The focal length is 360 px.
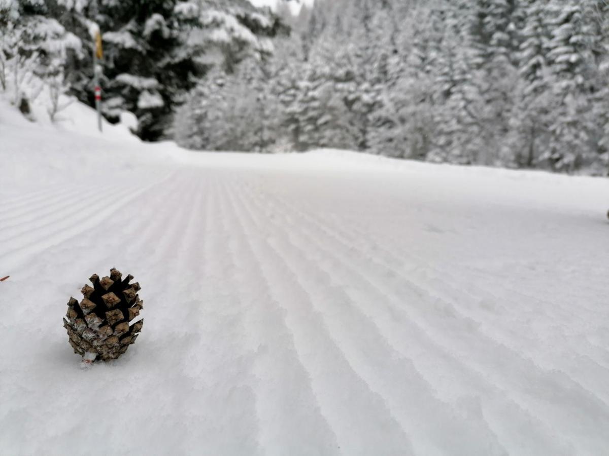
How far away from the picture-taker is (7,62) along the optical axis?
732cm

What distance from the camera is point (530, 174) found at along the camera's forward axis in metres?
9.48

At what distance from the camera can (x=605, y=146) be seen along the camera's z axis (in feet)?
68.9

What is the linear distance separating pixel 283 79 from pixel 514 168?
2420 cm

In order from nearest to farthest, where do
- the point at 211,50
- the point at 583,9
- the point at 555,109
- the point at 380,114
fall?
the point at 583,9, the point at 211,50, the point at 555,109, the point at 380,114

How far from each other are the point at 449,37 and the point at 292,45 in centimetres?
2051

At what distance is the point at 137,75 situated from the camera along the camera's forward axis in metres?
13.8

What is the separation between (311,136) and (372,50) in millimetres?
10177

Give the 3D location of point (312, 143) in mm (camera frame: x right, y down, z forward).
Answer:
(795, -8025, 34375)

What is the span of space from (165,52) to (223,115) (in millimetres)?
22925

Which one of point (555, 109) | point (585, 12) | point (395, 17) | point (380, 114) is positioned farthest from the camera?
point (395, 17)

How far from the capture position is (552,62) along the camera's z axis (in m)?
22.7

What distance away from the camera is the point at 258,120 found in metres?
36.2

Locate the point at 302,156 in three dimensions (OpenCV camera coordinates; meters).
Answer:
(-0.13, -4.06, 20.48)

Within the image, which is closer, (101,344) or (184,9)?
(101,344)

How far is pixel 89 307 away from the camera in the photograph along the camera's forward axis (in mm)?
1045

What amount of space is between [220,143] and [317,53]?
12.6m

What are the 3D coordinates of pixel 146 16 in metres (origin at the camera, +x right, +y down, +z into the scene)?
(-5.52, -7.40, 12.63)

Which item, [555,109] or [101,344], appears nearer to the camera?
[101,344]

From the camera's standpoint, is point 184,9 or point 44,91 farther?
point 184,9

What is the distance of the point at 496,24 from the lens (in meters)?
26.7

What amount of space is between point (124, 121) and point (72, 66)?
2335 millimetres

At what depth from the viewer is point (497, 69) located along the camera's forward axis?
2512cm
